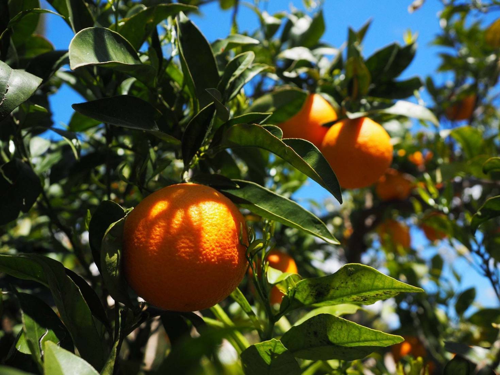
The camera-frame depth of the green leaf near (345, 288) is 39.9 cm.
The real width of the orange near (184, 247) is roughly 7.6 cm.
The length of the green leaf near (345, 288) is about 8.3 cm.
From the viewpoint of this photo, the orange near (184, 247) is 38.2 cm away.
